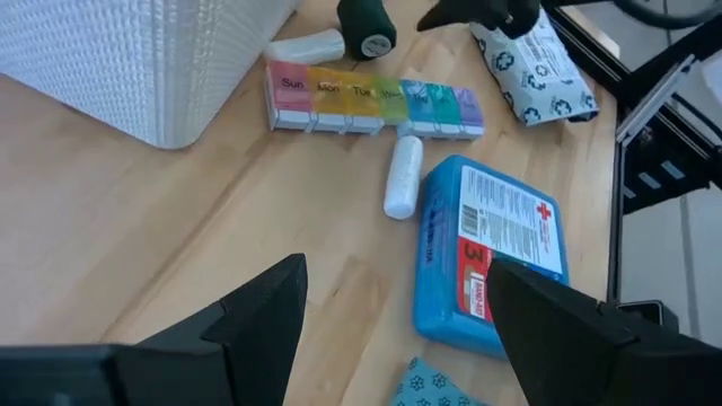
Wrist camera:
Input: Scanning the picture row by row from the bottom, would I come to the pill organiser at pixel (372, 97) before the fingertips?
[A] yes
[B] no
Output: B
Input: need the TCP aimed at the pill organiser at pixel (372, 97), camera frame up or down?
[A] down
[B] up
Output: B
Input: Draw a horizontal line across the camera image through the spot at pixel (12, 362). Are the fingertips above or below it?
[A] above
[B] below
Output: A
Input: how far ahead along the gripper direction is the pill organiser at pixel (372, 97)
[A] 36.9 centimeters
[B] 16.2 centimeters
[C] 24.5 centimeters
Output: C
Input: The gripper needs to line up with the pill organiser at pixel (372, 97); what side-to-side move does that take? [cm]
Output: Left 0.3 centimeters.
